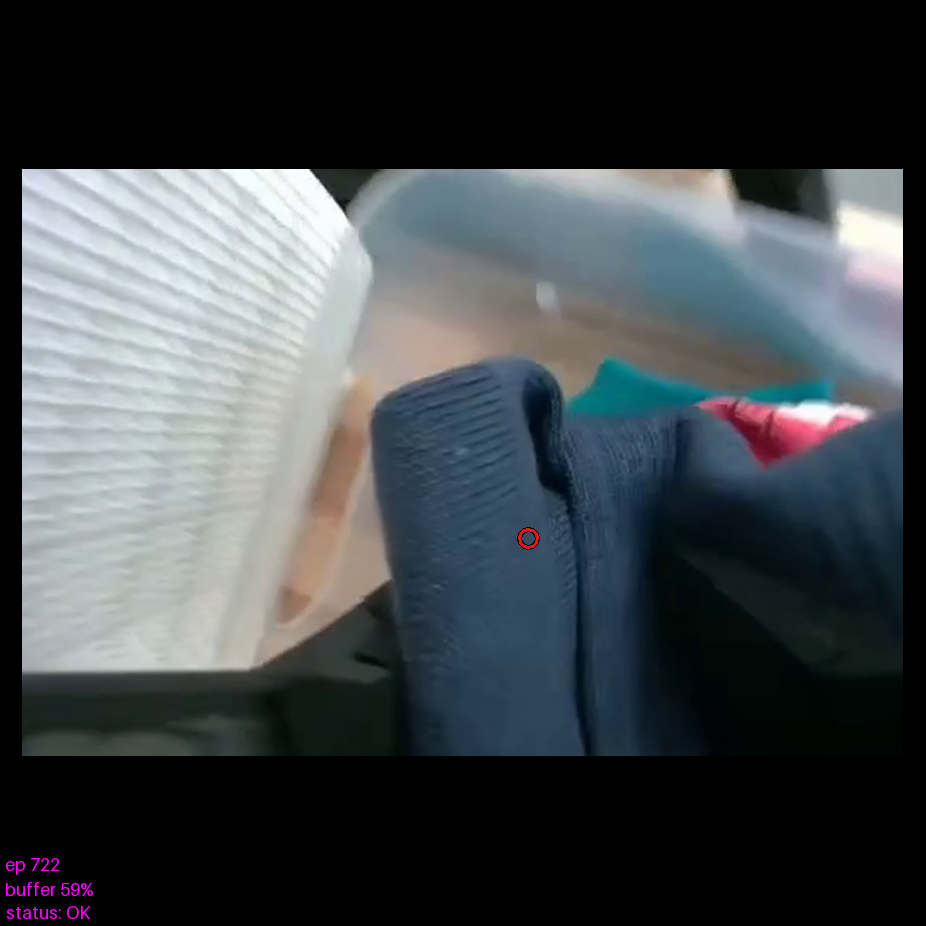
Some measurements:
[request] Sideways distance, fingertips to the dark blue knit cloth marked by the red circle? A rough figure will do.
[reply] Left: 1 centimeter.
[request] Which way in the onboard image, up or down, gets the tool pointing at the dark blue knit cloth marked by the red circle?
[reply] Up.
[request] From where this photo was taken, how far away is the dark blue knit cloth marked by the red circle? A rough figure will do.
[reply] ~7 centimeters.
